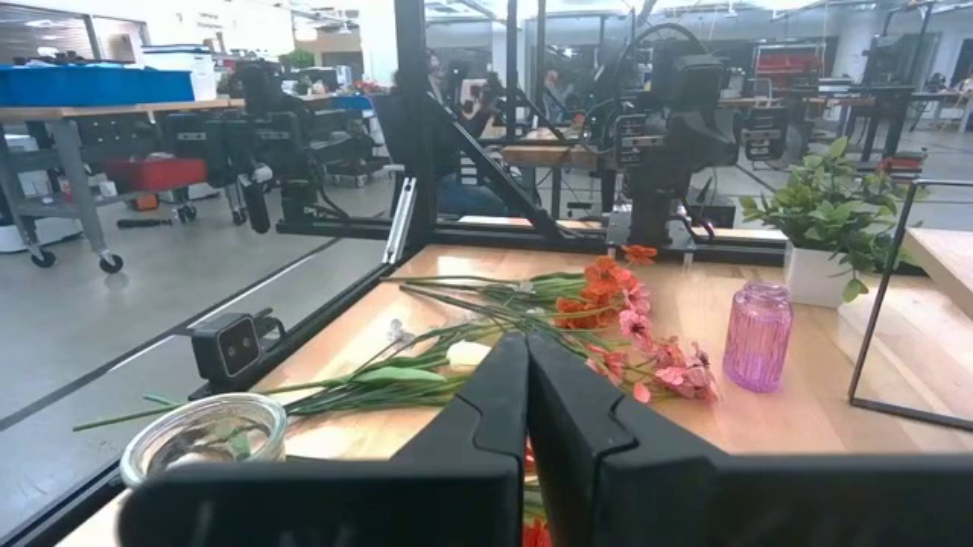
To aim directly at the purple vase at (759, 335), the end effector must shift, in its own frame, down.
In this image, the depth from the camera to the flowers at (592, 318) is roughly 19.6 in.
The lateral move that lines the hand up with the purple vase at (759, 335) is 8.3 in right.
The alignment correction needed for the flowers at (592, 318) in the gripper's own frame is 3.8 in right and 6.5 in down.
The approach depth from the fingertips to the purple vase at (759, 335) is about 10.2 in.
